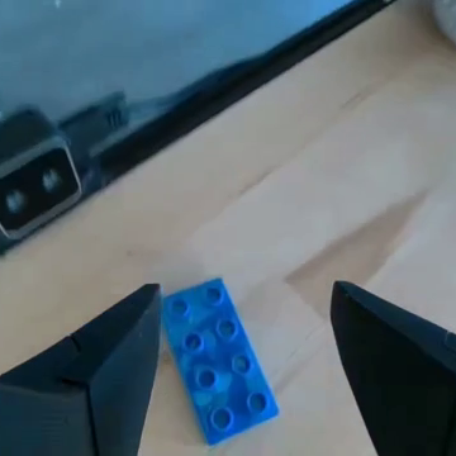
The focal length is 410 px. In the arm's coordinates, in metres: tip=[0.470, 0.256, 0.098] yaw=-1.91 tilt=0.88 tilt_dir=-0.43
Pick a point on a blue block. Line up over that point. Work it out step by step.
Blue block: at (213, 354)
Going straight down, the gripper lands at: (216, 359)
Error right in the image ≈ -0.002 m
Error up in the image ≈ 0.002 m
Image right, in the arm's axes = (cos(yaw), sin(yaw)) = (cos(-1.91), sin(-1.91)) = (-0.333, -0.943)
Image up, in the arm's axes = (-sin(yaw), cos(yaw)) = (0.943, -0.333)
Move = error right × image right + error up × image up = -0.002 × (-0.333, -0.943) + 0.002 × (0.943, -0.333) = (0.003, 0.001) m
New position = tip + move = (0.470, 0.256) + (0.003, 0.001) = (0.473, 0.257) m
Length of the move = √(0.003² + 0.001²) = 0.003 m
Lined up already (within 0.02 m)? 0.003 < 0.02, so yes
